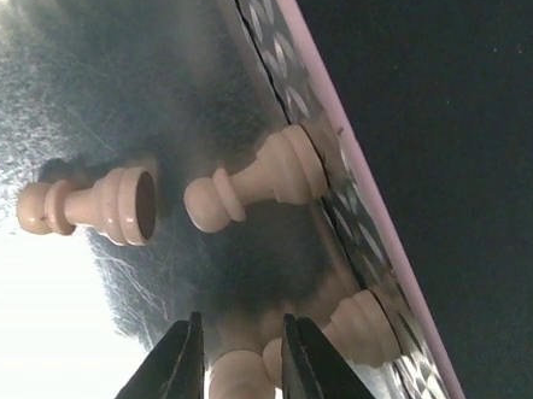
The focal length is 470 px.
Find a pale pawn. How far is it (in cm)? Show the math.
Location: (118, 205)
Edge pixels: (17, 206), (154, 206)
Apparent size = 154 − 17 = 137 px
Real size ≈ 2.9 cm
Depth = focal length × real size / apparent size = 470 × 2.9 / 137 = 9.9 cm
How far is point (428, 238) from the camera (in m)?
0.113
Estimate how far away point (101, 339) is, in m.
0.111
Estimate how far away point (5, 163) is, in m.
0.106
